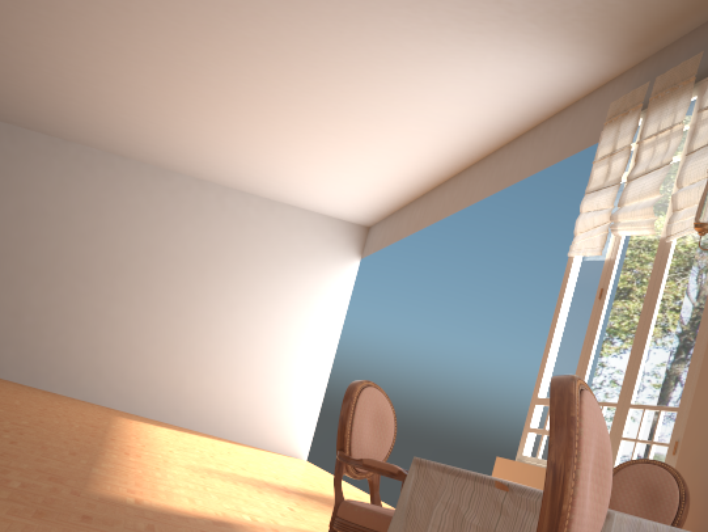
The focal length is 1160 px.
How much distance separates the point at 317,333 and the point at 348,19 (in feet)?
32.2

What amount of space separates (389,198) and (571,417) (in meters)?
14.7

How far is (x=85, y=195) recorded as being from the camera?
1867cm

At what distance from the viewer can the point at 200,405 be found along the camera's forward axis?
61.4 ft

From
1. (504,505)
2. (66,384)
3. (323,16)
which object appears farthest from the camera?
(66,384)

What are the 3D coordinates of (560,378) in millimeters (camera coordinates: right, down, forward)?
(389, 213, 2235)

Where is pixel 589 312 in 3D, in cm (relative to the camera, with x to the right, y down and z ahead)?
(167, 34, 849)

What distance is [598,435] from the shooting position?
226 centimetres

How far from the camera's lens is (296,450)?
62.1ft

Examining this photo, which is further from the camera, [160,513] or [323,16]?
[323,16]

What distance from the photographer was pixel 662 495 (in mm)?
5005

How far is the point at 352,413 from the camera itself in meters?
4.73

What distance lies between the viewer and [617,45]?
29.8 ft

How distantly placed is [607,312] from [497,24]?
98.7 inches

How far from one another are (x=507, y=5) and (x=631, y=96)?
3.69 ft

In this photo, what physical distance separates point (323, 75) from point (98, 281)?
818 centimetres

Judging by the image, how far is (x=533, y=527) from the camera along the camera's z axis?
12.9ft

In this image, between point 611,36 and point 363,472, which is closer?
point 363,472

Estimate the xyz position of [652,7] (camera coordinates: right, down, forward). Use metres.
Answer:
(2.00, -1.74, 8.27)

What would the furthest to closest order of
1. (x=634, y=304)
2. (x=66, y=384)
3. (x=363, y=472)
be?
(x=66, y=384), (x=634, y=304), (x=363, y=472)

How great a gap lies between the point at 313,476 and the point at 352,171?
4.06 metres

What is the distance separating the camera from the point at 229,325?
1891 cm

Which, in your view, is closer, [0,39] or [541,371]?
[541,371]
